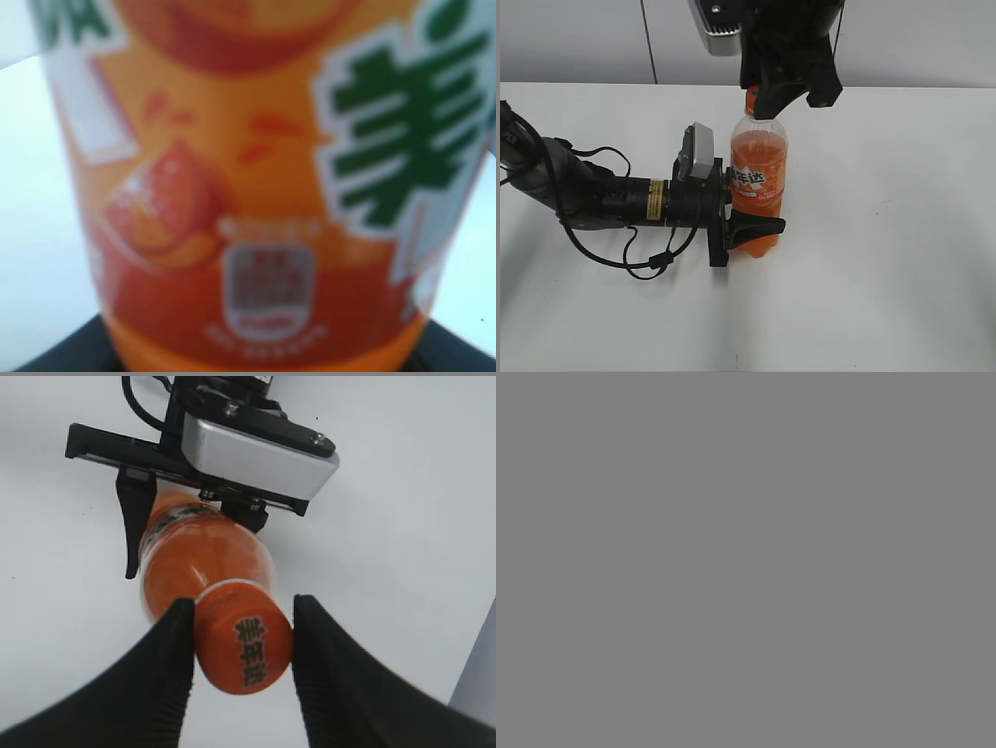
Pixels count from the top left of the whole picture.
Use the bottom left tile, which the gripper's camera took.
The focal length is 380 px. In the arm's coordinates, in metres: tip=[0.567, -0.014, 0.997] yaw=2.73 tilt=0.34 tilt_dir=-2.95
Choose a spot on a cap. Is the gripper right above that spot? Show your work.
Cap: pixel (244, 650)
Going straight down, the gripper lands at: (246, 628)
Offset right in the image ≈ -0.003 m
Offset up in the image ≈ -0.003 m
Image right, in the arm's axes = (cos(yaw), sin(yaw)) = (cos(2.73), sin(2.73)) = (-0.916, 0.400)
Image up, in the arm's axes = (-sin(yaw), cos(yaw)) = (-0.400, -0.916)
Move = offset right × image right + offset up × image up = -0.003 × (-0.916, 0.400) + (-0.003) × (-0.400, -0.916) = (0.004, 0.002) m
Target = tip + move = (0.567, -0.014) + (0.004, 0.002) = (0.571, -0.012) m
Length of the move = √(0.004² + 0.002²) = 0.004 m
Lined up (within 0.02 m)? 0.004 < 0.02, so yes
